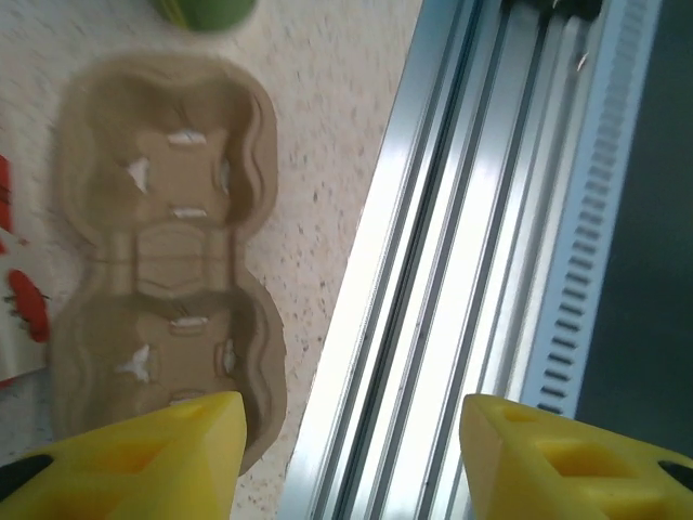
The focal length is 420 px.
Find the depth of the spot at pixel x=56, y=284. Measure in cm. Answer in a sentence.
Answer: The depth of the spot at pixel x=56, y=284 is 24 centimetres.
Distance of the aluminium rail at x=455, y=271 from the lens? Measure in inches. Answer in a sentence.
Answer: The distance from the camera to the aluminium rail at x=455, y=271 is 11 inches.
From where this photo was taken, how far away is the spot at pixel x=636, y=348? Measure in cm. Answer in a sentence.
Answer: The spot at pixel x=636, y=348 lies at roughly 29 centimetres from the camera.
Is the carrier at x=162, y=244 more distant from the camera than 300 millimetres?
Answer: no
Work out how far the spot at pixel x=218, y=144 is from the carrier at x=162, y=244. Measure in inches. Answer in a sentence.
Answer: The carrier at x=162, y=244 lies at a distance from the spot at pixel x=218, y=144 of about 3 inches.
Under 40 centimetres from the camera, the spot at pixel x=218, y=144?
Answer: yes
